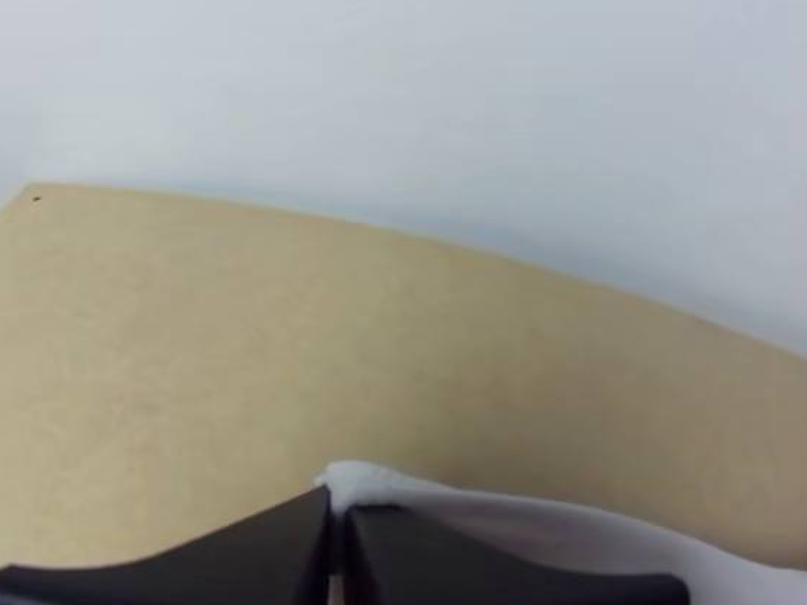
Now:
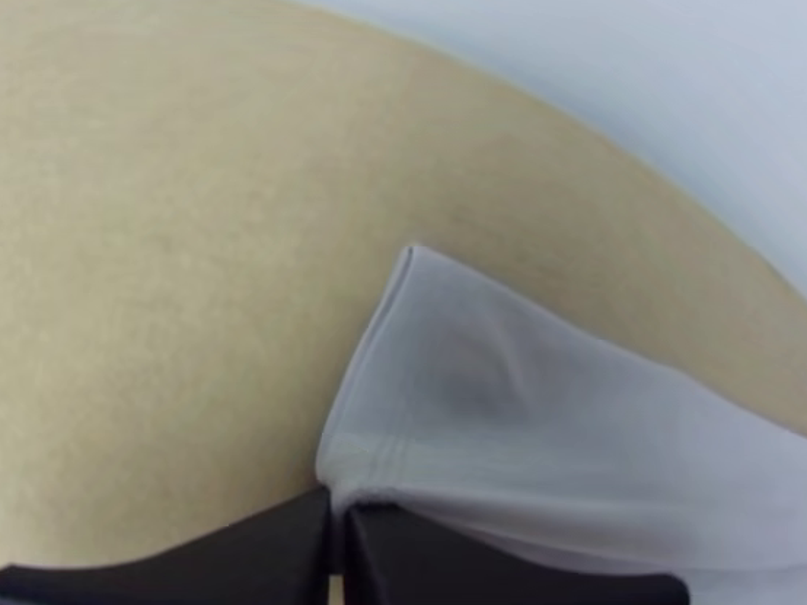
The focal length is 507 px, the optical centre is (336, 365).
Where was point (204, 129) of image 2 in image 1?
[169, 321]
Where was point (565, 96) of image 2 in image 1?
[469, 229]
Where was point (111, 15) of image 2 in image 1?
[92, 230]
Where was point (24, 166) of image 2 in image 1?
[43, 357]
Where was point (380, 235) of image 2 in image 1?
[302, 382]
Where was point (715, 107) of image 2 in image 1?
[603, 194]
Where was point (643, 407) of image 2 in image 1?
[546, 472]
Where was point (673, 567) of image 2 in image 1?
hidden
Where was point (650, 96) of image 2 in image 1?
[542, 206]
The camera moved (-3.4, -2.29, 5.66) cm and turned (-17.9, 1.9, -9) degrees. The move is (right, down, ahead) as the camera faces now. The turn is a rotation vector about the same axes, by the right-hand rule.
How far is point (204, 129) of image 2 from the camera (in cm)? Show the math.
Same point in image 1: (169, 321)
Lens distortion: too large to triangulate
Estimated depth ≈ 16.8 cm
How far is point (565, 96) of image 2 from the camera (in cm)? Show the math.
Same point in image 1: (469, 229)
Lens distortion: too large to triangulate
Estimated depth ≈ 26.8 cm
